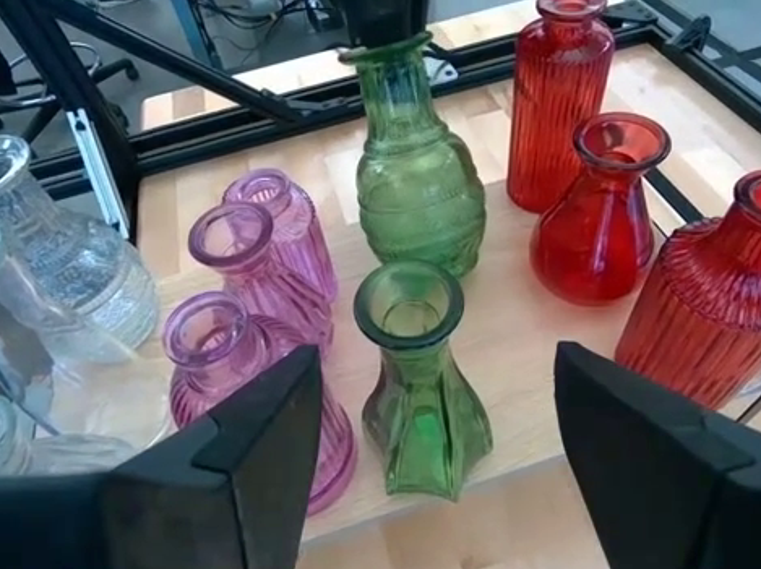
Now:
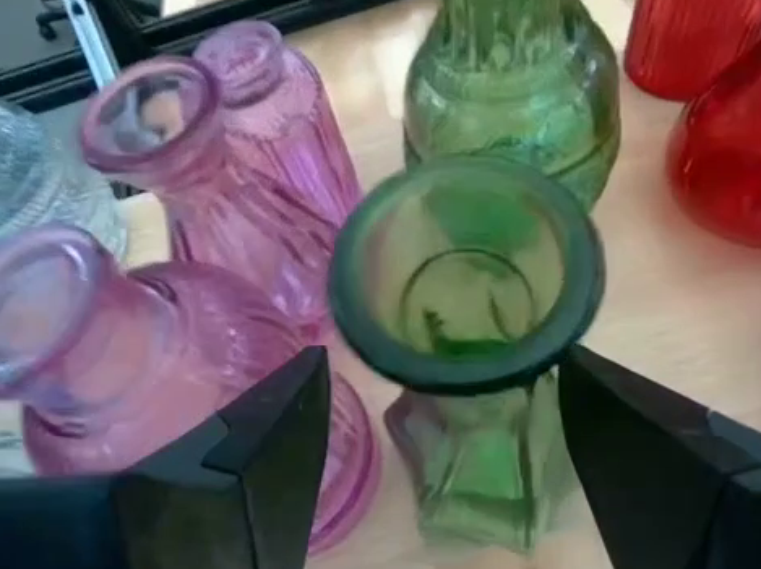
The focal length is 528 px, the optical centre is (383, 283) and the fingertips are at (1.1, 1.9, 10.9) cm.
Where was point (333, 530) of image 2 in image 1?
[328, 493]
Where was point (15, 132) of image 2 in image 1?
[100, 236]
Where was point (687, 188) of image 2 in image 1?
[543, 270]
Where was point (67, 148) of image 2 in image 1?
[126, 245]
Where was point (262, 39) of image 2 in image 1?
[275, 180]
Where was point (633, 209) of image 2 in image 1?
[515, 284]
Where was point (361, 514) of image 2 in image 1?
[345, 484]
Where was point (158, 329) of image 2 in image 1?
[260, 347]
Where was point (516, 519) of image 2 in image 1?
[448, 480]
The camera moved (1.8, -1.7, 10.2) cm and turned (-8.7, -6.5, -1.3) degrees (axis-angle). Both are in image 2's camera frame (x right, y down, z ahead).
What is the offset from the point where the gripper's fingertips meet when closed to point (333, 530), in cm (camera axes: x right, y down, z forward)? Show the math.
Same point in image 1: (328, 493)
Lens distortion: small
With the camera's turn undone = (328, 493) rotated by (8.7, 6.5, 1.3) degrees = (386, 403)
Disparity in y = 403 - 530 = -127 px
Pixels from centre = 403 - 283 = 120 px
Depth = (focal length · move down - pixels from centre · move ahead) / disparity = (528 · (-1.7) - 120 · 10.2) / (-127) = (-897.6 - 1224) / (-127) = -2121.6 / (-127) = 16.7 cm
Right of the camera = (x - centre x) · depth / focal length = (333 - 383) · 16.7 / 528 = -1.6 cm
Down from the camera = (y - centre y) · depth / focal length = (530 - 283) · 16.7 / 528 = 7.8 cm
Offset = (right, down, depth) - fingertips = (-1.6, 7.8, 16.7) - (1.1, 1.9, 10.9) = (-2.7, 5.9, 5.8) cm
Between the fingers? no
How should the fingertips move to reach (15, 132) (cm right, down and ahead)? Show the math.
Same point in image 1: (100, 236)
Lens distortion: small
With the camera's turn undone = (100, 236) rotated by (8.7, 6.5, 1.3) degrees = (169, 152)
Disparity in x = 169 - 15 = 154 px
Pixels from centre = 169 - 383 = -214 px
Depth = (focal length · move right - pixels from centre · move ahead) / disparity = (528 · 1.8 - (-214) · 10.2) / 154 = (950.4 - (-2182.8)) / 154 = 3133.2 / 154 = 20.3 cm
Right of the camera ≈ -14.3 cm
Down from the camera ≈ -5.9 cm
Offset = (right, down, depth) - fingertips = (-14.3, -5.9, 20.3) - (1.1, 1.9, 10.9) = (-15.4, -7.8, 9.4) cm
Between the fingers? no
